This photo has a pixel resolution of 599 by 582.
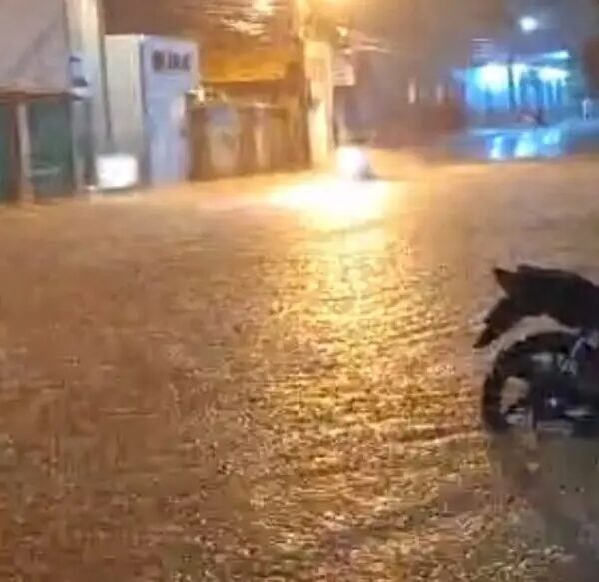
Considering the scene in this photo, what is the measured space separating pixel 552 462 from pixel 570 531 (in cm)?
110

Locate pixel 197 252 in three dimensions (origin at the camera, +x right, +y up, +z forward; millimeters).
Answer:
(-1056, 402, 18562)

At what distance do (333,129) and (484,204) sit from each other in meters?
29.6

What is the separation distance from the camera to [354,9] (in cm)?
6400

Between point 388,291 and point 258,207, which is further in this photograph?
point 258,207

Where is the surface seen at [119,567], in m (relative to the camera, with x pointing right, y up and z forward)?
(-0.59, -0.91, 5.91)

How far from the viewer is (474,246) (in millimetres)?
17734

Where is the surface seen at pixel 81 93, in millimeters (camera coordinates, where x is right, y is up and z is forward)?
(-4545, 4118, 37469)

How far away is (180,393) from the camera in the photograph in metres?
9.29

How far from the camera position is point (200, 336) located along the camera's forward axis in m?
11.5

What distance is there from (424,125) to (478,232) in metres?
54.8

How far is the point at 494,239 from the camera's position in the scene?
18.5 meters

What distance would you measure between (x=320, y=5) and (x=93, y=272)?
36226 mm

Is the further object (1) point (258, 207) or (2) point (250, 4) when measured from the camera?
(2) point (250, 4)

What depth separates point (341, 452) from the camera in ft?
24.8

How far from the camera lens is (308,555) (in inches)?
232

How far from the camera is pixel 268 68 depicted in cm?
4978

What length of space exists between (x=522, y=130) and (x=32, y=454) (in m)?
62.9

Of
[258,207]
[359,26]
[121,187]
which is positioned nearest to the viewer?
[258,207]

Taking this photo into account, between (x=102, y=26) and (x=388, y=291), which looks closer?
(x=388, y=291)

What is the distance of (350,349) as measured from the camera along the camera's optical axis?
10.6m

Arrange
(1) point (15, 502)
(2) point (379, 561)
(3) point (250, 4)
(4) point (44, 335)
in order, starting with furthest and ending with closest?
(3) point (250, 4)
(4) point (44, 335)
(1) point (15, 502)
(2) point (379, 561)

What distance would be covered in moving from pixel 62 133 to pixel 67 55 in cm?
179
